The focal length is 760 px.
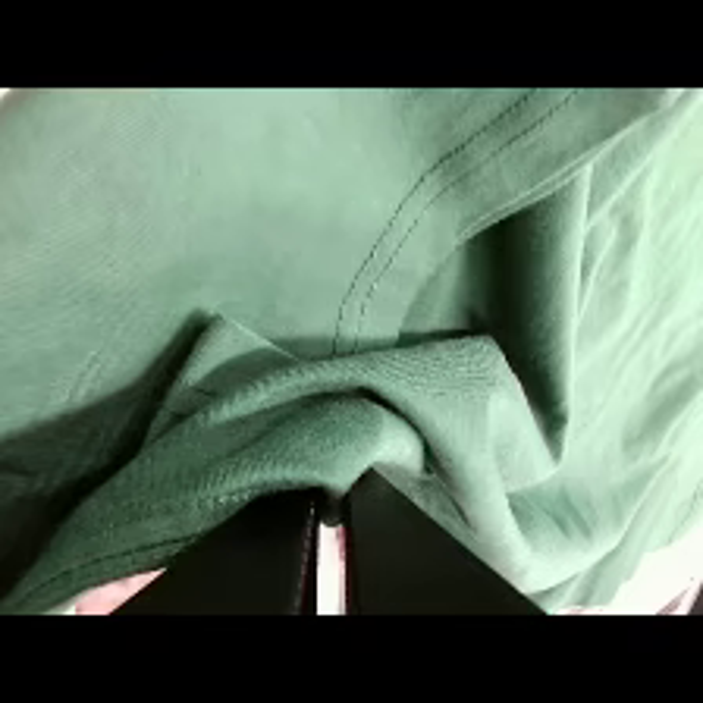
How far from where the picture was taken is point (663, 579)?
0.563 m

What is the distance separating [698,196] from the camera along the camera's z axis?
0.298 meters
